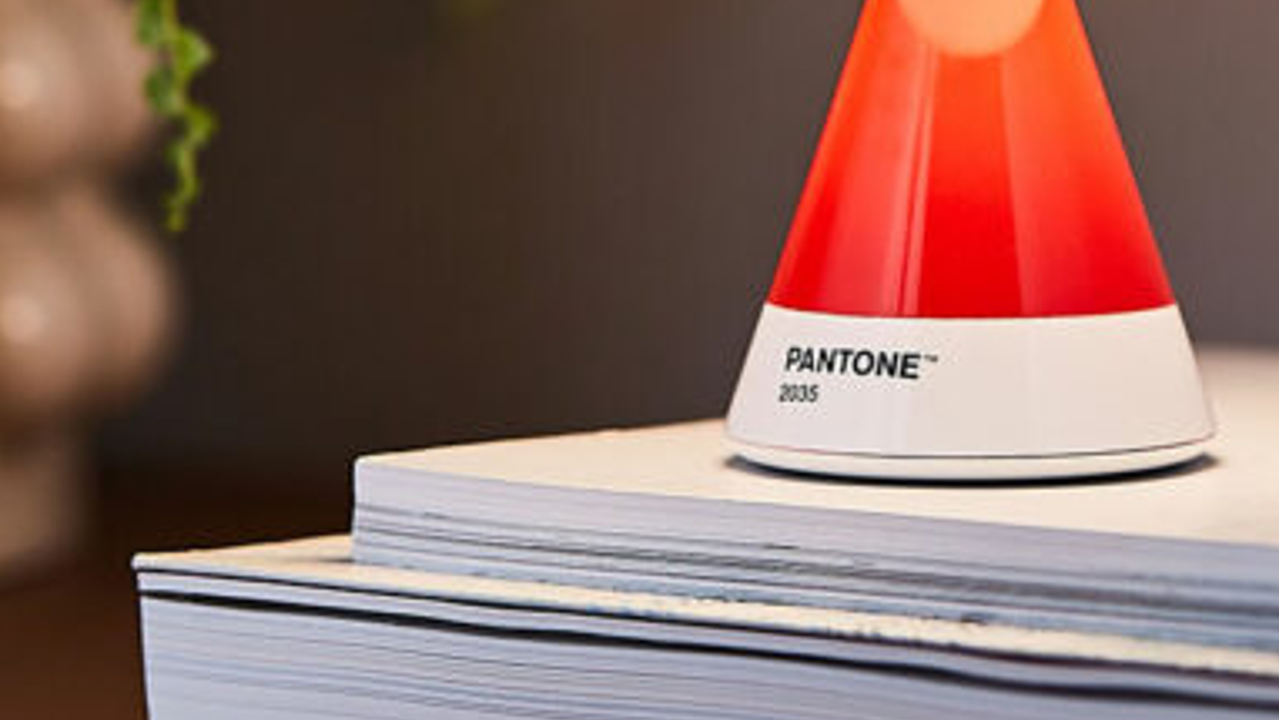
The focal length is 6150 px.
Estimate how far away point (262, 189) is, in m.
1.46
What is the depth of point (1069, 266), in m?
1.03
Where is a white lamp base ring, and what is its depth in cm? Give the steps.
Location: (972, 396)
Opposite edges: (734, 396), (1203, 393)
Size in the image = sqrt((1203 - 734)**2 + (396 - 393)**2) = 469 px
Actual size ~ 7.7 cm
Depth = focal length * actual size / size in the image = 6150 * 7.7 / 469 = 101.0 cm
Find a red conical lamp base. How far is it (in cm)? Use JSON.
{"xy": [972, 236], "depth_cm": 103.0}
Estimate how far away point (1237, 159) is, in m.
1.34
